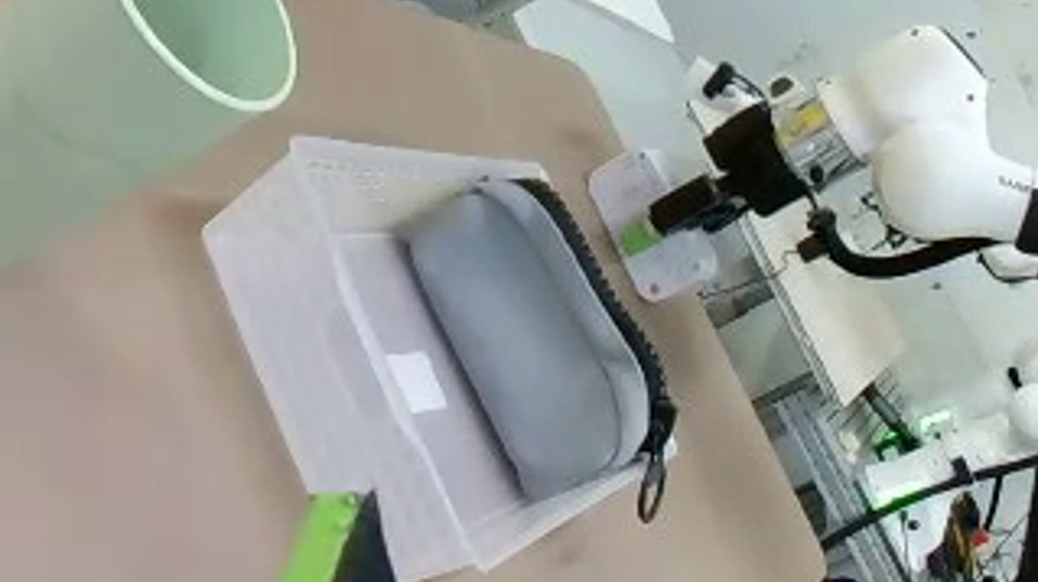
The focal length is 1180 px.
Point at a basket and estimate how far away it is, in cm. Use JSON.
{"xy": [369, 395], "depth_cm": 50.2}
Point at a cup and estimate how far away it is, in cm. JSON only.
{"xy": [138, 43], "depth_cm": 31.7}
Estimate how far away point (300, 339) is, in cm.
51.9
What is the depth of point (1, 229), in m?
0.367
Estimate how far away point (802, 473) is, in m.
2.036
